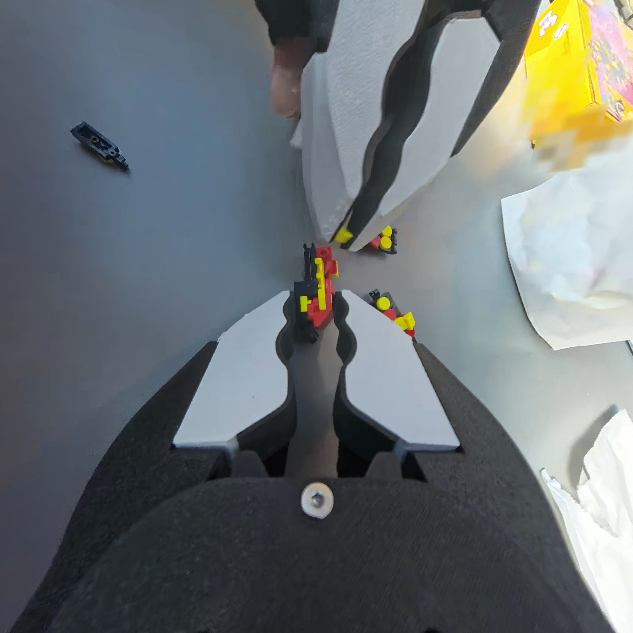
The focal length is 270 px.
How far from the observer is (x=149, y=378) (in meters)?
0.120

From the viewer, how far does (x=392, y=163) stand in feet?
0.336

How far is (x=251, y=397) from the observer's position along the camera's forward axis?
0.073 meters

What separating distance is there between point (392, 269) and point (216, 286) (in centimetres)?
11.2

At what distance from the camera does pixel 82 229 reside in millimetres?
119

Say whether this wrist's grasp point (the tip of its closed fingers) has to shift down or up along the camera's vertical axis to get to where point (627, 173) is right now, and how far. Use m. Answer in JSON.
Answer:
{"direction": "up", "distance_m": 0.078}

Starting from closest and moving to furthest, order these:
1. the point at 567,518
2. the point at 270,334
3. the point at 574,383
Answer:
the point at 270,334 < the point at 567,518 < the point at 574,383

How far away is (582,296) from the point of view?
180 mm

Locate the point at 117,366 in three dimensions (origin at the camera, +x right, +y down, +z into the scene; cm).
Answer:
(-8.8, 2.2, 11.7)

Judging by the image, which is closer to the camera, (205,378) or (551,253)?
(205,378)

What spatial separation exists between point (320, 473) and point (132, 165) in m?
0.183

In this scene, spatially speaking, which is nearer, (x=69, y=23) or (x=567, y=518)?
(x=69, y=23)

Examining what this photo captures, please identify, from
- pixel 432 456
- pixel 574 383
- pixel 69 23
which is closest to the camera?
pixel 432 456

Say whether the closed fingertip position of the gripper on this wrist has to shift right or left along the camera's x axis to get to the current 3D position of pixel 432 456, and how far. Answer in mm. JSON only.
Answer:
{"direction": "right", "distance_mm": 27}

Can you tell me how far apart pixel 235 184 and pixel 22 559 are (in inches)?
7.14

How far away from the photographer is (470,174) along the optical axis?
0.221m

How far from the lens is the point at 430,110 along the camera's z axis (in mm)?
97

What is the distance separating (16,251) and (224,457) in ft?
0.421

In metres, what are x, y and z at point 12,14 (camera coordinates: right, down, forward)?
(-0.138, -0.137, 0.121)

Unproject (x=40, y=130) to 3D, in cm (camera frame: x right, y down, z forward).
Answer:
(-12.3, -8.3, 11.9)

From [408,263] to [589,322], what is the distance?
134 millimetres

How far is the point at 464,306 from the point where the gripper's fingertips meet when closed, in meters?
0.122

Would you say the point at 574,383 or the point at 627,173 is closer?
the point at 627,173

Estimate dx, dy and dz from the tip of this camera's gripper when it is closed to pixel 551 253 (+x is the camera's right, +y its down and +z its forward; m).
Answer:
(0.173, -0.036, 0.052)

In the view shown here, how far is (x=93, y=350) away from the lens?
4.50 inches

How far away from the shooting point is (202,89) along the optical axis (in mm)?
149

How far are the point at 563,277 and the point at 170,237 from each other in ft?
0.834
